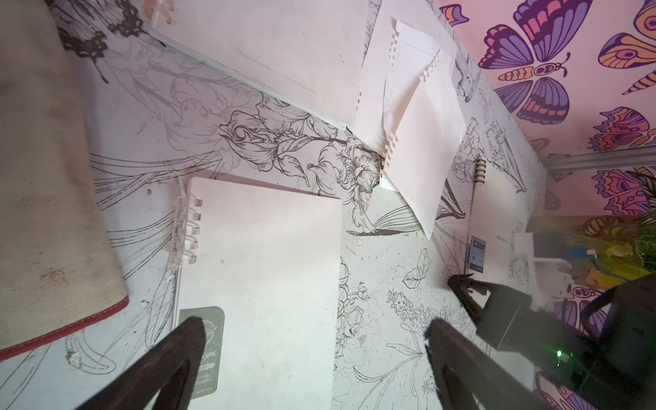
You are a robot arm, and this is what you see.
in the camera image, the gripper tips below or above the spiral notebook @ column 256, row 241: below
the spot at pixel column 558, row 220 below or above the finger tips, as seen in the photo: above
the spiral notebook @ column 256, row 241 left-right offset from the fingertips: left 51 mm
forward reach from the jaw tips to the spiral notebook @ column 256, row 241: 97 mm
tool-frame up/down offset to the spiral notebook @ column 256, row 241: down 28 mm
